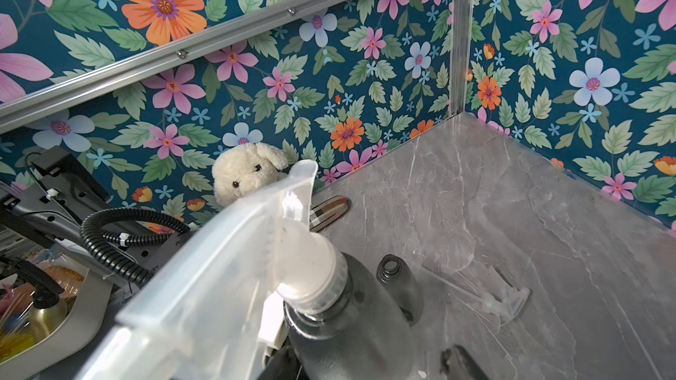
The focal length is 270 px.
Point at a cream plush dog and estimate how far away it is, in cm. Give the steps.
Position in the image: (246, 166)
Opposite edges: (214, 184), (281, 150)
Size in pixels = √((281 − 214)² + (184 − 150)²) = 75 px
True size ≈ 14.9 cm
Depth = focal length × true size / size in pixels = 270 × 14.9 / 75 = 53.6 cm
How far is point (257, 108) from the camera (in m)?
0.61
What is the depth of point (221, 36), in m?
0.49
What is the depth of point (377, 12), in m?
0.62
